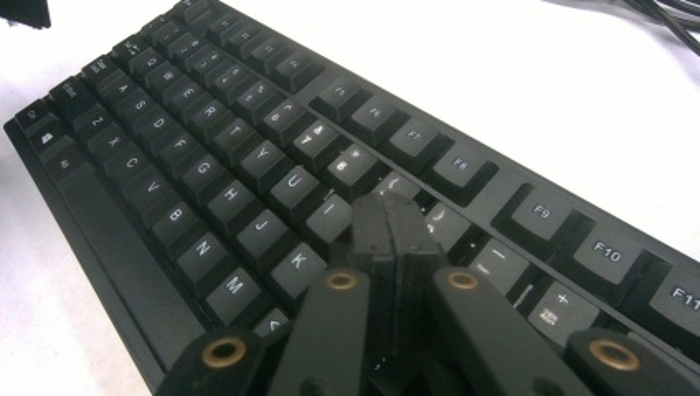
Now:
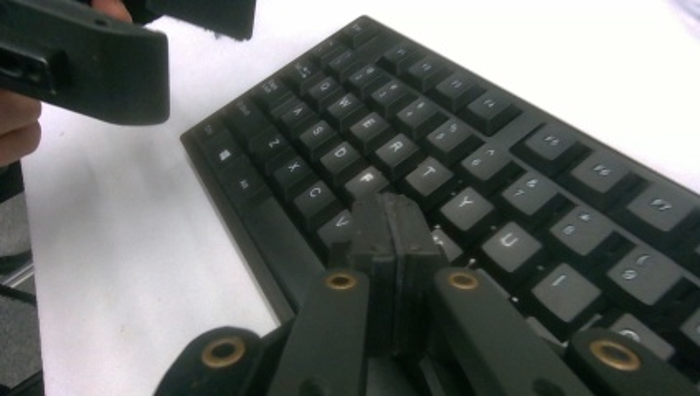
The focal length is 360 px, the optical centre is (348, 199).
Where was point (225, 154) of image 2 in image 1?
[47, 137]
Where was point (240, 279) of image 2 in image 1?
[69, 258]
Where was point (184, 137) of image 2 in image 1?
[7, 126]
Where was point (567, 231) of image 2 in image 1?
[338, 167]
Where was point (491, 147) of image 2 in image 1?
[288, 102]
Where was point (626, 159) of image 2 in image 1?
[397, 101]
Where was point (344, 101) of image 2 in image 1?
[167, 74]
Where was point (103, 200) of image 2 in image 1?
out of view
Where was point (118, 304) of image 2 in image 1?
out of view
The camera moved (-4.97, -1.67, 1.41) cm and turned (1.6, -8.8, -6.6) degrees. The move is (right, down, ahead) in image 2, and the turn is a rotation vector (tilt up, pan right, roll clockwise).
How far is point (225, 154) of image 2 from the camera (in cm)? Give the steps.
Same point in image 1: (47, 137)
Lens distortion: small
Without the rotation = (47, 137) rotated by (-1.6, 8.8, 6.6) degrees = (139, 126)
Shift in x = 139 − 225 = -86 px
Pixels from centre = 139 − 348 = -209 px
Depth = (focal length × move right − pixels from centre × move ahead) / shift = (360 × (-4.97) − (-209) × 1.41) / (-86) = (-1789.2 − (-294.69)) / (-86) = -1494.51 / (-86) = 17.4 cm
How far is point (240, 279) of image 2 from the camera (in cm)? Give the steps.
Same point in image 1: (69, 258)
Lens distortion: small
Without the rotation = (69, 258) rotated by (-1.6, 8.8, 6.6) degrees = (143, 236)
Shift in x = 143 − 240 = -97 px
Pixels from centre = 143 − 348 = -205 px
Depth = (focal length × move right − pixels from centre × move ahead) / shift = (360 × (-4.97) − (-205) × 1.41) / (-97) = (-1789.2 − (-289.05)) / (-97) = -1500.15 / (-97) = 15.5 cm
